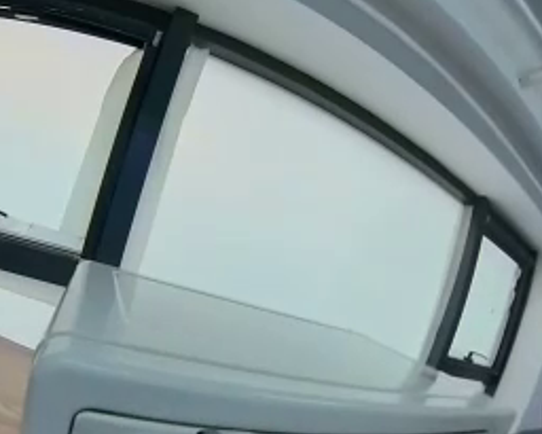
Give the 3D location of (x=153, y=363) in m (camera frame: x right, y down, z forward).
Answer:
(-0.043, 0.057, 0.109)

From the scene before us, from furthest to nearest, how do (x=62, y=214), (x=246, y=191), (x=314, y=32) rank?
(x=246, y=191) > (x=314, y=32) > (x=62, y=214)

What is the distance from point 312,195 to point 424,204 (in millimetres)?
646

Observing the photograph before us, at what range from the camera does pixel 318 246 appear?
4.137 feet

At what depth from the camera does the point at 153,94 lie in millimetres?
884

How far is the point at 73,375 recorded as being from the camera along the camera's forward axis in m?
0.085

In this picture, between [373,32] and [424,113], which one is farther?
[424,113]

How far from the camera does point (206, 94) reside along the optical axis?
41.40 inches

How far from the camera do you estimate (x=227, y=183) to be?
108.5 cm

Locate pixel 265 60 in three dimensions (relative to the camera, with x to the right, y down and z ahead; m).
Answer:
(0.004, -0.547, 1.117)

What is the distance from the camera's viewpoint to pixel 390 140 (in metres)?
1.393

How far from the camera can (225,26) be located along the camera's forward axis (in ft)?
3.304

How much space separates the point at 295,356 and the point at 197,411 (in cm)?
10.9

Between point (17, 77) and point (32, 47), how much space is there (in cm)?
11.0

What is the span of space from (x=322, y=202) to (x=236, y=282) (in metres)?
0.453

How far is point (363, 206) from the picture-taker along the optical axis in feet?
4.478

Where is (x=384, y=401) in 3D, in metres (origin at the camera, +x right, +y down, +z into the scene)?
(0.071, 0.101, 0.171)

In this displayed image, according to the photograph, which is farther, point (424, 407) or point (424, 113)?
point (424, 113)

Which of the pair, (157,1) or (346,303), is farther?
(346,303)

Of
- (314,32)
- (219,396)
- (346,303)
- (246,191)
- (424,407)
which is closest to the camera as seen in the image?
(219,396)

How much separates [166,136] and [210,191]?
23.1 centimetres

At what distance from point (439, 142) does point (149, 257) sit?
125.5 centimetres

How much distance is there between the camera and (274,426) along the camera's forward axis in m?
0.127
